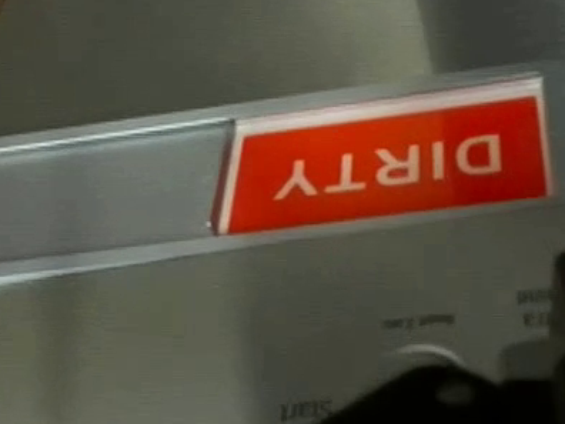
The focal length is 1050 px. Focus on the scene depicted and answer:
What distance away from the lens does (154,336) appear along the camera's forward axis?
22.7cm

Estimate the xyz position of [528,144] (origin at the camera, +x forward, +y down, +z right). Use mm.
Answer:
(239, -16, 57)

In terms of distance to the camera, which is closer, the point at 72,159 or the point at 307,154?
the point at 307,154

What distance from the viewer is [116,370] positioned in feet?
0.737

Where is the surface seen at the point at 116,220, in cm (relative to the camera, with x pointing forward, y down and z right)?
(25.7, 0.2, -3.9)

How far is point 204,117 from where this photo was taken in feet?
0.902

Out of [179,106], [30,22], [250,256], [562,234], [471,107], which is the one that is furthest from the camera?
[30,22]

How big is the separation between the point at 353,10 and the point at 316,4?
1.3cm

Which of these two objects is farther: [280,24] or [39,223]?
[280,24]

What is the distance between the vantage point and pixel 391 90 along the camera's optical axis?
266 millimetres

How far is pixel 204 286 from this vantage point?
9.09 inches

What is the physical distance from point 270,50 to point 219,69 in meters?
0.016

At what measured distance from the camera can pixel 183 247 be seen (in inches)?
9.53

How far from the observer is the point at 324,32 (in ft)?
0.993

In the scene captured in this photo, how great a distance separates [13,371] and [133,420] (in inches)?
1.34

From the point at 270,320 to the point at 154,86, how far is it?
108mm

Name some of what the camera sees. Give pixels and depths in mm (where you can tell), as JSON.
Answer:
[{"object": "round button", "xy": [421, 356]}, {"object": "red DIRTY sign", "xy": [385, 159], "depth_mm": 249}]

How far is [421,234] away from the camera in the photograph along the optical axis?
22.1 cm
